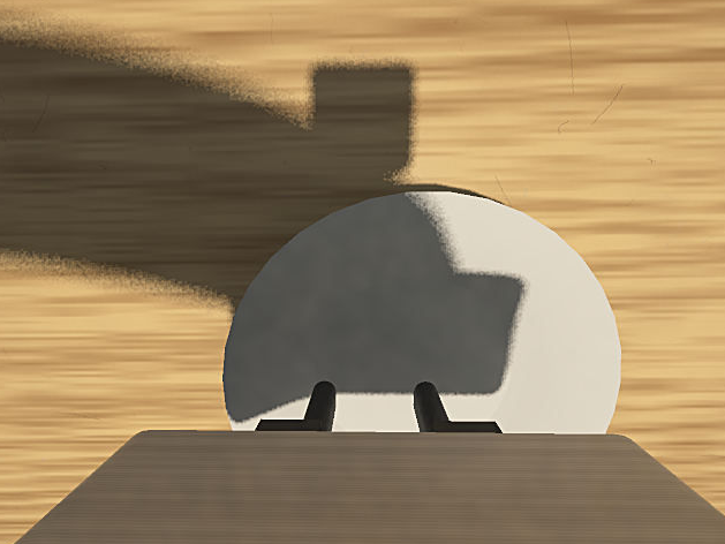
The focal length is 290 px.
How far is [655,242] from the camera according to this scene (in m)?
0.141

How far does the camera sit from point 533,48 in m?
0.125

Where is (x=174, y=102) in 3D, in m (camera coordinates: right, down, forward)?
(-0.085, -0.076, 0.131)

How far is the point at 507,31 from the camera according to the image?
123 millimetres

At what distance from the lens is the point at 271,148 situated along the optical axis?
0.441 feet

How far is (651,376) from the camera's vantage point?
0.511ft

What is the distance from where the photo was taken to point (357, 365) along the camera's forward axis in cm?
15.2

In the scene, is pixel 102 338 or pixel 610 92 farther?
pixel 102 338

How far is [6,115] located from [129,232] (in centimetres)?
7.1

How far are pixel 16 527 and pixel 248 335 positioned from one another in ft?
0.714

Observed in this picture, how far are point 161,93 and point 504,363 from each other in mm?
209

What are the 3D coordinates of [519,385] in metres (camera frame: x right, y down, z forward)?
(0.082, 0.060, 0.151)

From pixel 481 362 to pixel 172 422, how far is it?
175 mm

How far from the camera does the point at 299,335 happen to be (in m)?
0.144

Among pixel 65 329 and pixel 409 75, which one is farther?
pixel 65 329

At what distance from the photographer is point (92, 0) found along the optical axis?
4.85 inches
